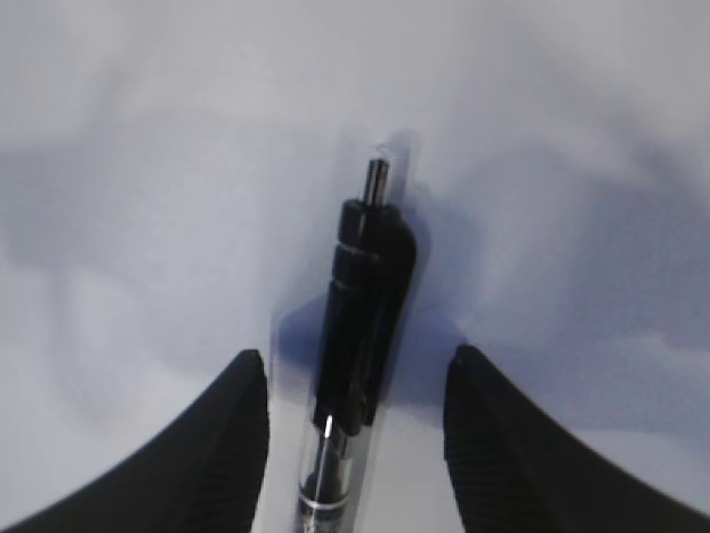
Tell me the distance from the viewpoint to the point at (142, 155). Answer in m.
0.118m.
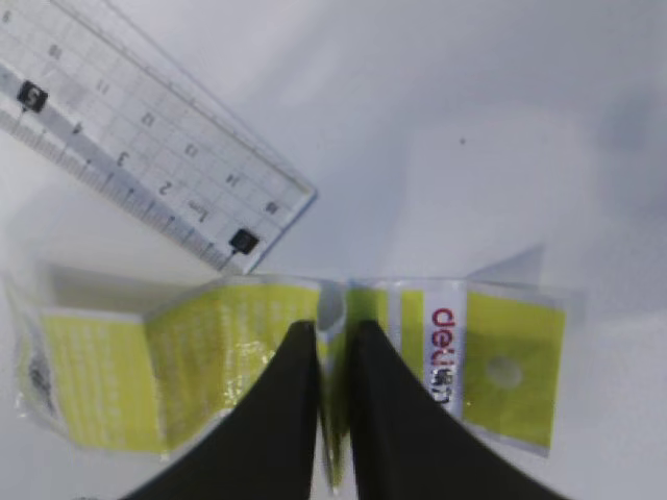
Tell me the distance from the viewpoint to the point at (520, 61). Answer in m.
0.095m.
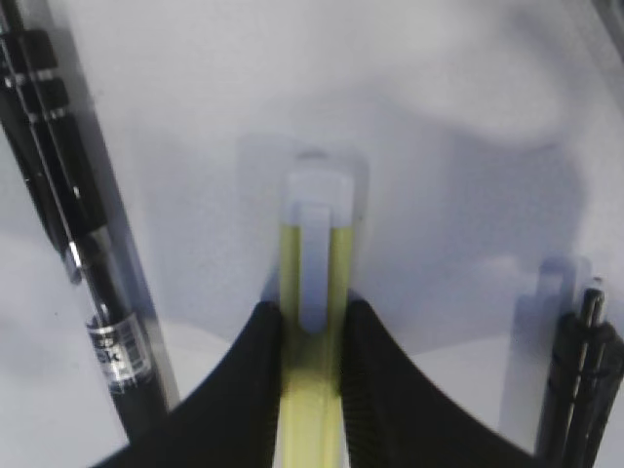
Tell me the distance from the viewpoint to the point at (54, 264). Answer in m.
0.121m.
